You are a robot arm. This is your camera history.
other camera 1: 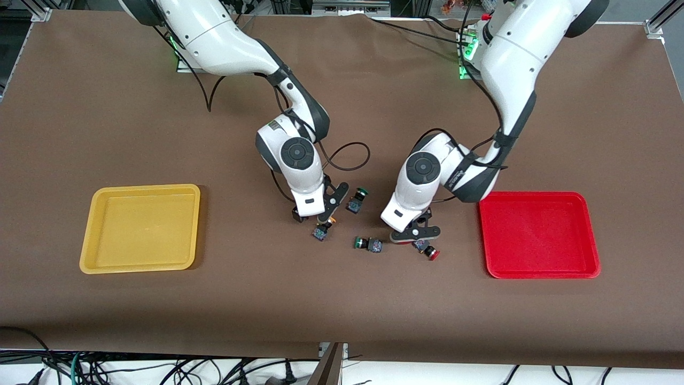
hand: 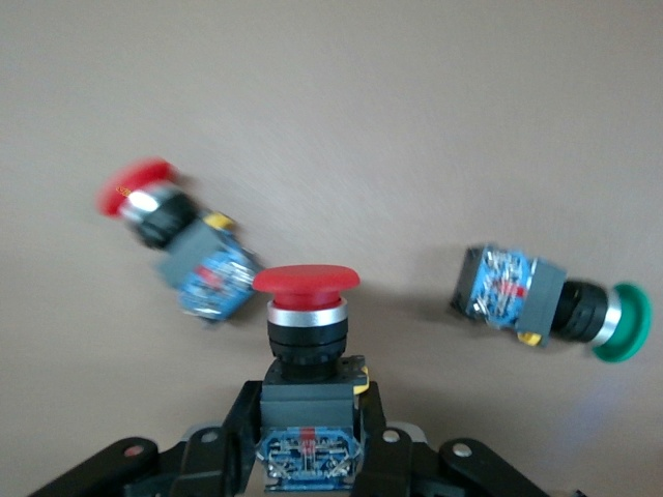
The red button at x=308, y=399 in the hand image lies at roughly 13.3 centimetres from the camera.
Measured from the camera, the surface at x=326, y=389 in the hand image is 13.3 centimetres away.
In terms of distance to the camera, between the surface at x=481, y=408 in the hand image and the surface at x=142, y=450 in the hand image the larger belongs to the surface at x=481, y=408 in the hand image.
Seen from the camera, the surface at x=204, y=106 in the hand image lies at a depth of 20.6 centimetres.
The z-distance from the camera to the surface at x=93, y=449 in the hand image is 20.9 centimetres.
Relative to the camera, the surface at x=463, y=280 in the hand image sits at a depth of 19.4 centimetres.
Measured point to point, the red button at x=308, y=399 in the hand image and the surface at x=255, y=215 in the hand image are 10.5 centimetres apart.
